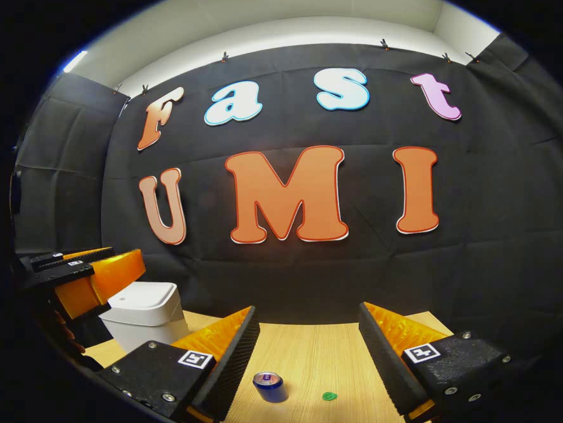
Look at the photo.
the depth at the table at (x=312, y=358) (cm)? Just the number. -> 43.9
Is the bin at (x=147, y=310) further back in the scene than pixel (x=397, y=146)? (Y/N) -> N
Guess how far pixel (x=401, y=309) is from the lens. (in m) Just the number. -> 0.557
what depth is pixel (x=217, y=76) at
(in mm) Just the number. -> 672
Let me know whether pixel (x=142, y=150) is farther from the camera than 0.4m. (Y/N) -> Y
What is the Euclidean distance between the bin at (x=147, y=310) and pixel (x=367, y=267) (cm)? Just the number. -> 60.5
